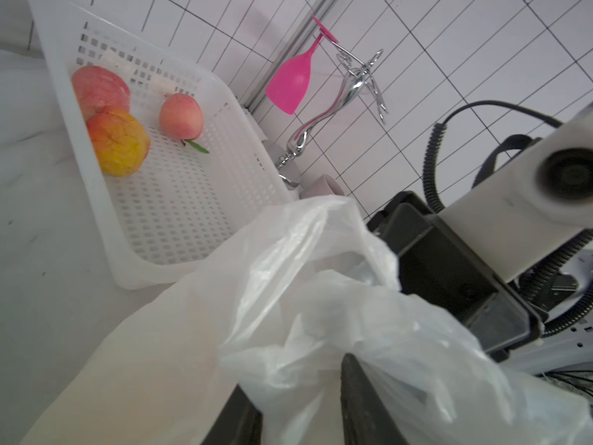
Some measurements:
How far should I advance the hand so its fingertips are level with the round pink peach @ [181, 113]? about 14.6 inches
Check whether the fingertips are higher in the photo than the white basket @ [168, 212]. no
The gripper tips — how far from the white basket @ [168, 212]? about 12.1 inches
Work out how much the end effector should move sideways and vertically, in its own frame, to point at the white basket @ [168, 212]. 6.8 inches to the left; 2.1 inches down
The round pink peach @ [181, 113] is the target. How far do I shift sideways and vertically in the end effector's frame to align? 7.1 inches to the left; 2.2 inches up
